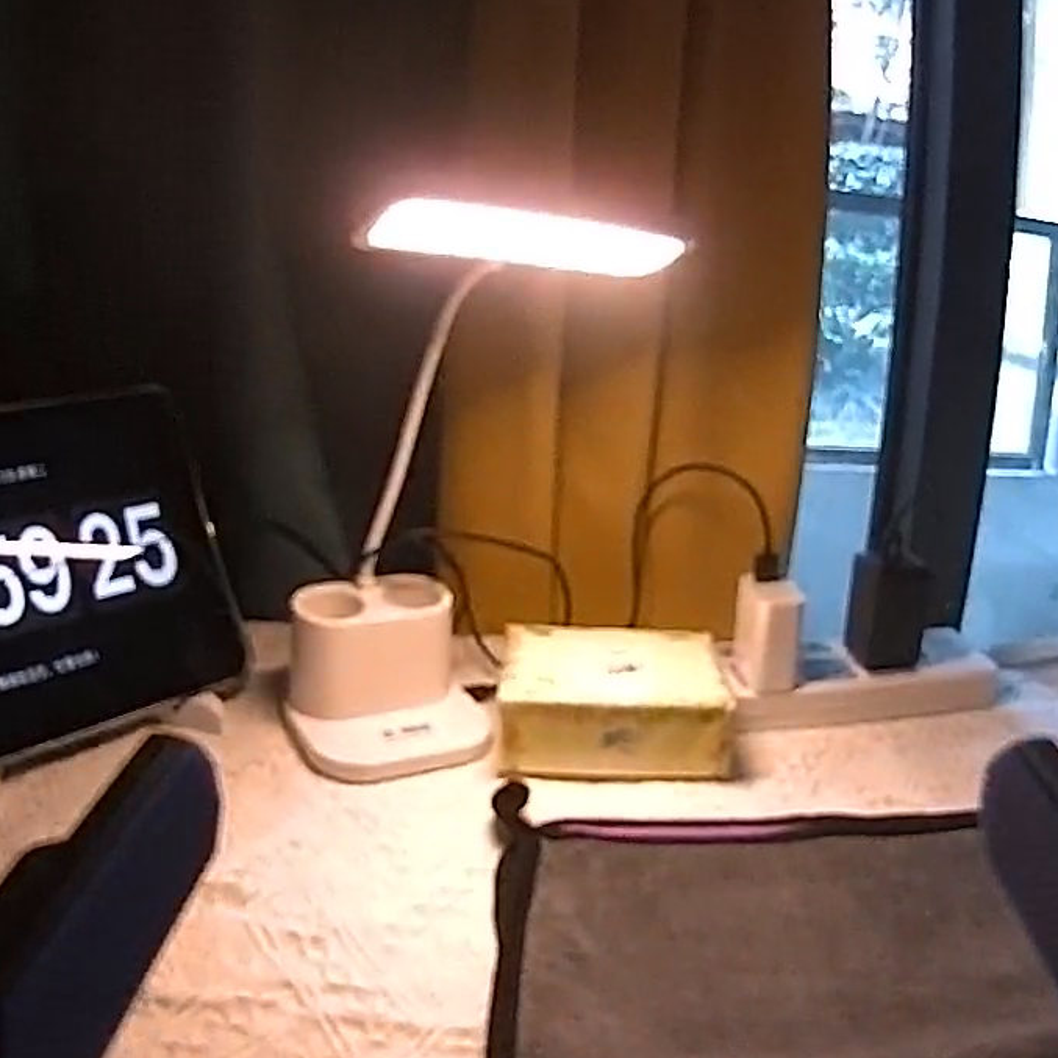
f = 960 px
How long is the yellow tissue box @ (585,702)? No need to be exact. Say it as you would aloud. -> twelve centimetres
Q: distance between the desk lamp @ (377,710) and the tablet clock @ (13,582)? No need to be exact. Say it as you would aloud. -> twenty-one centimetres
